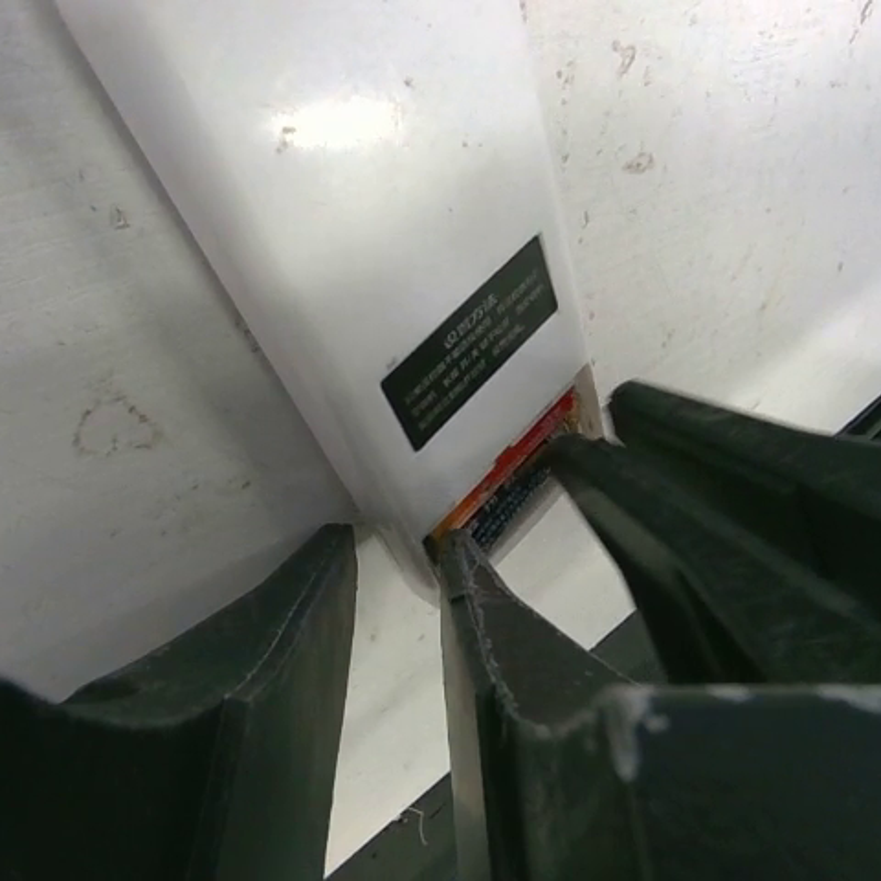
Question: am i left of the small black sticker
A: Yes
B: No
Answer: A

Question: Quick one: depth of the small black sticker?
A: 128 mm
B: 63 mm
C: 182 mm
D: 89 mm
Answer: A

